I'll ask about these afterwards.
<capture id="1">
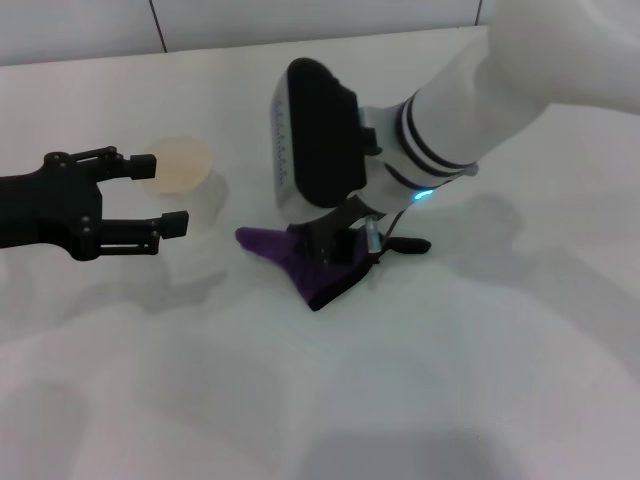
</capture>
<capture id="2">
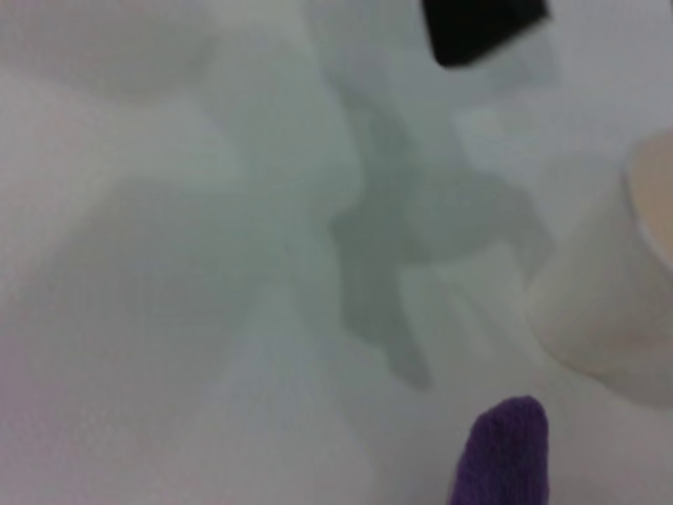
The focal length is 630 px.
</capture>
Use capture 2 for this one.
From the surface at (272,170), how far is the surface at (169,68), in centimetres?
roughly 6.4 centimeters

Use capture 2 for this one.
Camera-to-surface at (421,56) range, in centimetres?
Estimated at 31.6 centimeters.

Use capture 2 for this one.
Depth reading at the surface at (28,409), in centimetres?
It's 19.8 centimeters away.

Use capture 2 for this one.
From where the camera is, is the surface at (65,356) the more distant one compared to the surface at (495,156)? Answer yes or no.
no

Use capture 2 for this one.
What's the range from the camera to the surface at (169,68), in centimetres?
Approximately 27.2 centimeters.

